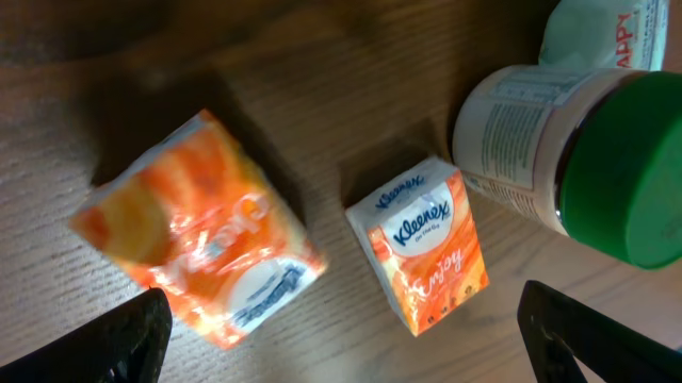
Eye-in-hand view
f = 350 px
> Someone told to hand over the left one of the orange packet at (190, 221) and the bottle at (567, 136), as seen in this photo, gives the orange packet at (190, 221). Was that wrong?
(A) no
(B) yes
A
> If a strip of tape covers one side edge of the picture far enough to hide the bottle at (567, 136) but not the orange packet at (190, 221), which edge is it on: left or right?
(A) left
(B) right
B
